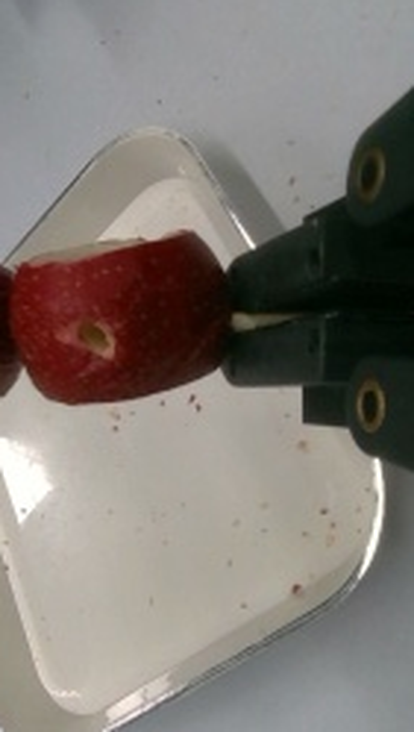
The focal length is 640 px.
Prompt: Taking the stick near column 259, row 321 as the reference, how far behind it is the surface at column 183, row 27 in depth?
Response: Around 12.6 centimetres, I think.

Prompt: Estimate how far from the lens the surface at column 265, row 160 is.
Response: Somewhere near 18.9 centimetres.

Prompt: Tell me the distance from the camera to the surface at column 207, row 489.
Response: The depth is 17.8 centimetres.

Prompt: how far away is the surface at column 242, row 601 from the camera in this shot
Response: It's about 16.6 centimetres away.

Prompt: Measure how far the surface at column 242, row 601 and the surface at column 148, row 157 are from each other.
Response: Looks like 13.5 centimetres.

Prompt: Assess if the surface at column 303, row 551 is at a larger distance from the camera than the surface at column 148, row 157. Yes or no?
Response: no

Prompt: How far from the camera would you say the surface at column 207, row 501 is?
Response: Roughly 17.7 centimetres.

